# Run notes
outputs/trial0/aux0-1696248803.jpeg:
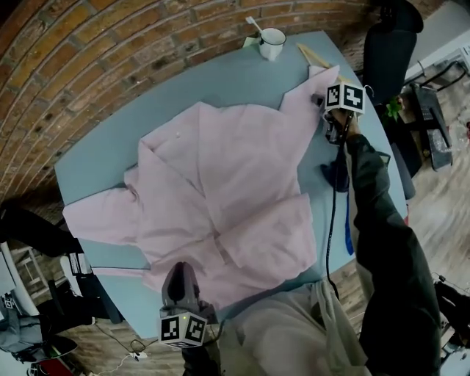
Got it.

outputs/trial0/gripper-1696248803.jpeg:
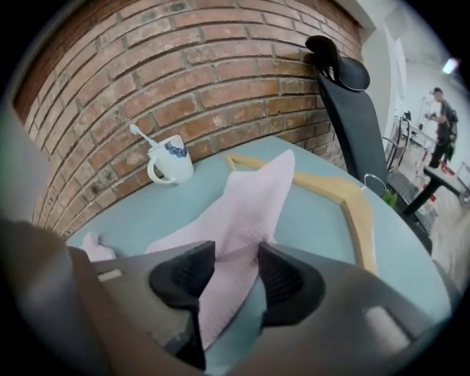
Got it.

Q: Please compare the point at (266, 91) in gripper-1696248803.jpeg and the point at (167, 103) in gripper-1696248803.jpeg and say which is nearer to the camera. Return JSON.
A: {"result": "point at (167, 103) in gripper-1696248803.jpeg"}
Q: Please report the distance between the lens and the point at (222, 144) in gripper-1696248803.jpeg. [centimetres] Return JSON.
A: {"result_cm": 30.6}
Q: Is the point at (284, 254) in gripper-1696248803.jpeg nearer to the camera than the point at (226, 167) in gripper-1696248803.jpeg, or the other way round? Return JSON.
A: {"result": "point at (284, 254) in gripper-1696248803.jpeg"}
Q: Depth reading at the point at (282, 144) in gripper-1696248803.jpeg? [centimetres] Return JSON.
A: {"result_cm": 27.3}
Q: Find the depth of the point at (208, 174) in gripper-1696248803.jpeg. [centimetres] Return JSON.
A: {"result_cm": 23.8}
